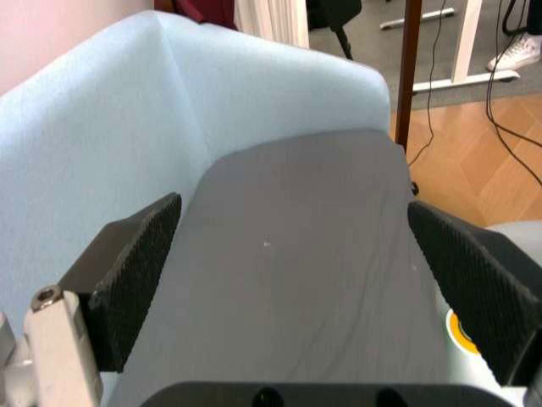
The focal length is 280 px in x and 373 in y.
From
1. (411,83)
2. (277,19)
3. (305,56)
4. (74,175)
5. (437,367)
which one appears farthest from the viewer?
(277,19)

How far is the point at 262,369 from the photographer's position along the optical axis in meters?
0.43

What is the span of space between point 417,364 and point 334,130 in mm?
523

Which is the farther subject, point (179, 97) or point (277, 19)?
point (277, 19)

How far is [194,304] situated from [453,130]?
1406 millimetres

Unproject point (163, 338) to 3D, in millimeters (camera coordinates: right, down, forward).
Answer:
(-209, 201, 542)

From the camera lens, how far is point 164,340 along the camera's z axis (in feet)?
1.77

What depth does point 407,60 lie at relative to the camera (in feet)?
3.01

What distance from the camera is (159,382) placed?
484 millimetres

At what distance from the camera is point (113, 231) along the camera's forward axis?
0.09 metres

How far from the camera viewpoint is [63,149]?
49.1cm

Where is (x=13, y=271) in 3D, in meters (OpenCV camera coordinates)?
(-0.378, 0.077, 0.406)

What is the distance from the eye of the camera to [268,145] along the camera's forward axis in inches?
33.67

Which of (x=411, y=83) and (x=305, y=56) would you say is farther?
(x=411, y=83)

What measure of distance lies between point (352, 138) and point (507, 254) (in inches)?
27.53

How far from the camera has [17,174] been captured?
422mm

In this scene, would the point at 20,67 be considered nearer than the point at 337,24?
Yes

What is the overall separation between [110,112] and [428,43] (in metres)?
2.06

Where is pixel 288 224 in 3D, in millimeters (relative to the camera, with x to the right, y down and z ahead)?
(44, 35, 615)

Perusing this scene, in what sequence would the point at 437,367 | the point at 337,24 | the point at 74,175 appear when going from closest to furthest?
1. the point at 437,367
2. the point at 74,175
3. the point at 337,24

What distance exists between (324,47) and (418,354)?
2.28 meters

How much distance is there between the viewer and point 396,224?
0.54 metres

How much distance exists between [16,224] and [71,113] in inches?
7.11
